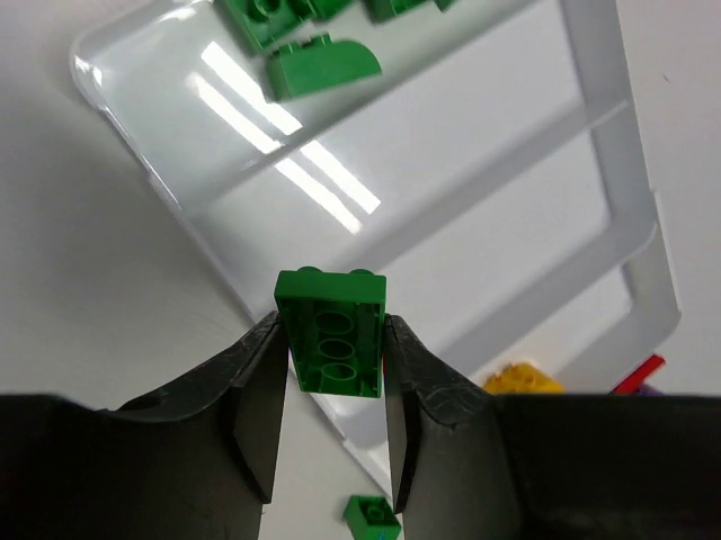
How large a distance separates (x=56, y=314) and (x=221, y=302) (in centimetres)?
8.2

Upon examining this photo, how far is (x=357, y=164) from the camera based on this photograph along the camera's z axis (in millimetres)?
255

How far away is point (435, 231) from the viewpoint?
0.908 feet

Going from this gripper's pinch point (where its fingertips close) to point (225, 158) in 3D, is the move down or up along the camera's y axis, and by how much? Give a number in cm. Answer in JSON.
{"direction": "up", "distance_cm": 7.7}

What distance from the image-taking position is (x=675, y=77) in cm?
32.5

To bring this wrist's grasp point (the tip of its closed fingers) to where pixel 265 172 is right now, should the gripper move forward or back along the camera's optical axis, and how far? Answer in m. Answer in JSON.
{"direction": "forward", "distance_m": 0.088}

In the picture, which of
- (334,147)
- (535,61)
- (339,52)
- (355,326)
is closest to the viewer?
(355,326)

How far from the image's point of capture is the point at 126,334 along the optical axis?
0.790ft

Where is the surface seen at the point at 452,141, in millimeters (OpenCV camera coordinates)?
(62, -82, 272)

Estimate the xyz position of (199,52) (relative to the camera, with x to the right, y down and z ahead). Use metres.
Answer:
(-0.073, -0.106, 0.209)

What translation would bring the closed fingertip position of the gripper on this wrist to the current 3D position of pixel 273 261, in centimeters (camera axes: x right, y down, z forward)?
(-4.0, -2.4, 10.5)

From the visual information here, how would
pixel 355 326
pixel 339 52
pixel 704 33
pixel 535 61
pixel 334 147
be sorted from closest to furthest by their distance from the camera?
1. pixel 355 326
2. pixel 339 52
3. pixel 334 147
4. pixel 535 61
5. pixel 704 33

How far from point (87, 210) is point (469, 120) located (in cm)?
21.9

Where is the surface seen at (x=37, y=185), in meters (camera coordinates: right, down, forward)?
(-0.147, -0.042, 0.205)

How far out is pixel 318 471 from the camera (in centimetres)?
32.2

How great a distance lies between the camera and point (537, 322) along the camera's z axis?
30.4cm

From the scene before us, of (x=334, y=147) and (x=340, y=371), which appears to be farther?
(x=334, y=147)

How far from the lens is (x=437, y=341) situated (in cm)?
31.9

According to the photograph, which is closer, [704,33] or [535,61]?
[535,61]

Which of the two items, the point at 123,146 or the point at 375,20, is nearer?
the point at 123,146

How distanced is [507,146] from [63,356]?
0.290 metres

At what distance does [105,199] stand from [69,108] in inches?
1.69

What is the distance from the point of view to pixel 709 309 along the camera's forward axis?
441 millimetres

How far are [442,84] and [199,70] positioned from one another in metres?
0.135

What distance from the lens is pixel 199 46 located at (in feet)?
0.684

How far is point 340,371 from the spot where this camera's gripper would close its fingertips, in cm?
2.3

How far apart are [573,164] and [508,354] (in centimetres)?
15.1
